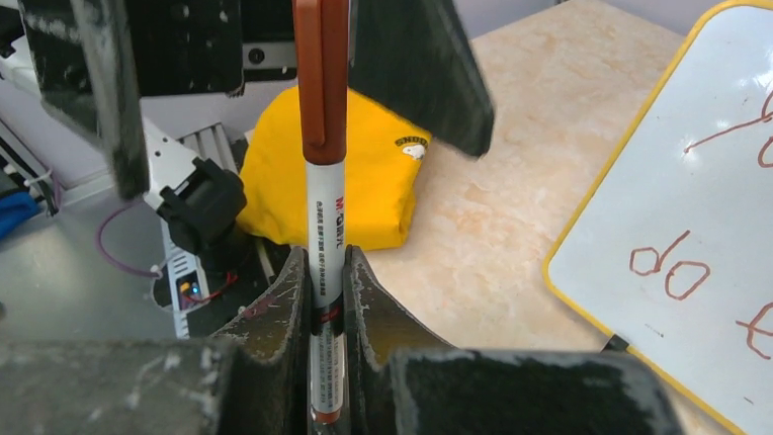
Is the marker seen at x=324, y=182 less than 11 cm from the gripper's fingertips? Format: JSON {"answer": true}
